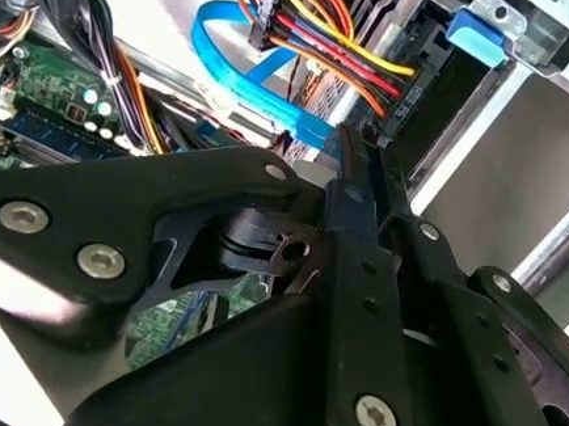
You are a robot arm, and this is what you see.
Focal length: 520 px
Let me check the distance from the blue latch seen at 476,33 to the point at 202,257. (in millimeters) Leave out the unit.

94

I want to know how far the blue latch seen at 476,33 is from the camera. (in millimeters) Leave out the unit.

137

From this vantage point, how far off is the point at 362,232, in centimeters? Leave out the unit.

10.9

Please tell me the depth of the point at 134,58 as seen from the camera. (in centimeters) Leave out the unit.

30.7

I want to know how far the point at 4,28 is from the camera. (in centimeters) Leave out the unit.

26.4

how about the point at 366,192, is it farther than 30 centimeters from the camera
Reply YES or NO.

NO.

